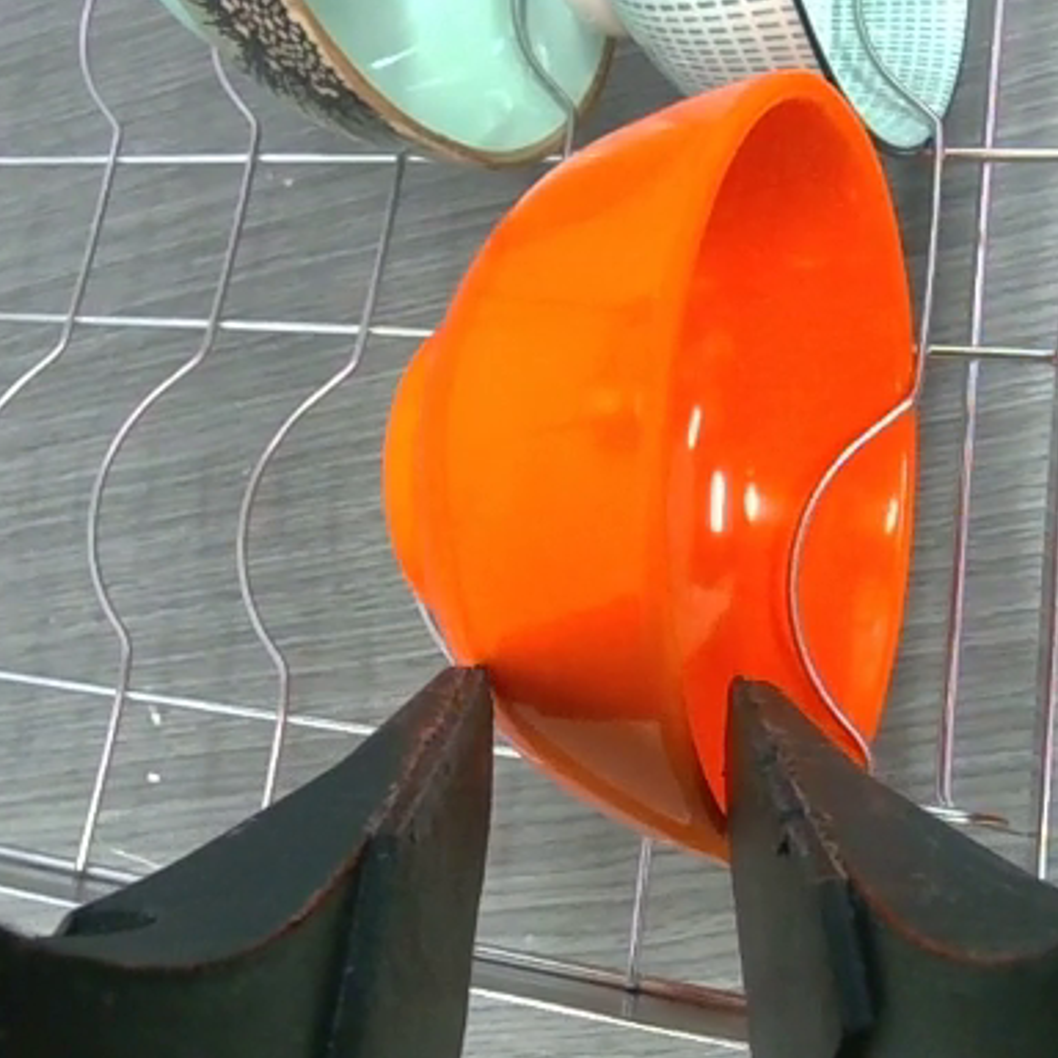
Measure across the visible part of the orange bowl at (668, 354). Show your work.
True size: about 8.6 cm
Edge pixels: (588, 796), (699, 97)
Size in pixels = sqrt((699 - 588)^2 + (796 - 97)^2) = 708 px
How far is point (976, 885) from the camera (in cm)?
8.1
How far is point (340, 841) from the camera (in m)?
0.089
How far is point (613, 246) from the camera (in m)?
0.133
